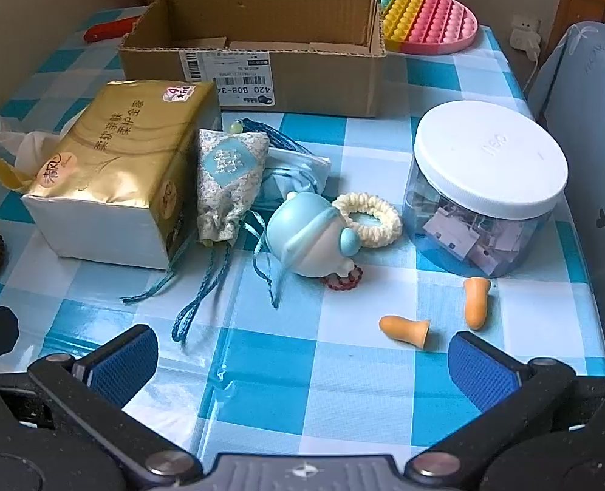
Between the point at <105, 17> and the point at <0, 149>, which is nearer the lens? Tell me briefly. It looks like the point at <0, 149> is nearer.
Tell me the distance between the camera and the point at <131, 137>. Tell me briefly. The depth is 0.265 metres.
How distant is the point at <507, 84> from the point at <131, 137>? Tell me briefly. Around 0.373 metres.
